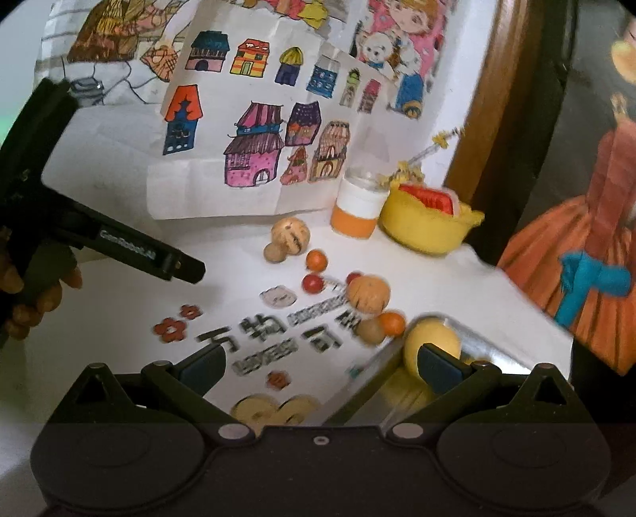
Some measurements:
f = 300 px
Would the small brown fruit seen at <369, 331> turn out narrow enough for fingers spreading to 7 cm? Reply YES or NO.
YES
what move in the camera's directions, left/right, up/down and forward/back, gets the small brown fruit seen at <369, 331> to where the cherry tomato seen at <312, 282> is? (Unit: cm) Count right and down and forward as positive.
[-5.7, -4.7, 4.8]
